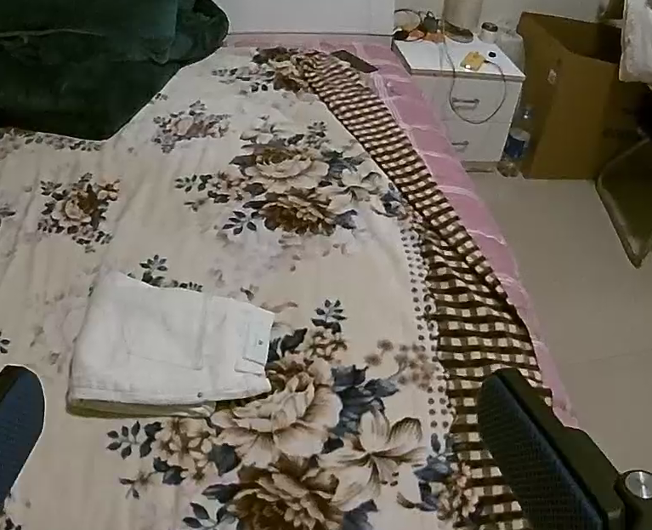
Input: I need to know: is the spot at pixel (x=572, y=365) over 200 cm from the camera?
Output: no
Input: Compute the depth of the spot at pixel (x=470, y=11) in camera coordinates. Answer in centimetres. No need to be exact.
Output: 175
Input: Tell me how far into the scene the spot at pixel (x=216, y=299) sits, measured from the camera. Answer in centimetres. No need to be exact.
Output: 81
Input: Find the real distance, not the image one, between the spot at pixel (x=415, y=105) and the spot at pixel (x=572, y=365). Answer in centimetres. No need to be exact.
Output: 88
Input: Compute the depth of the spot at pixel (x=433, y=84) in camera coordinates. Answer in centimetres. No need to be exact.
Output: 165
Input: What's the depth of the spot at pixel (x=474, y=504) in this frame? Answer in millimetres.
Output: 638
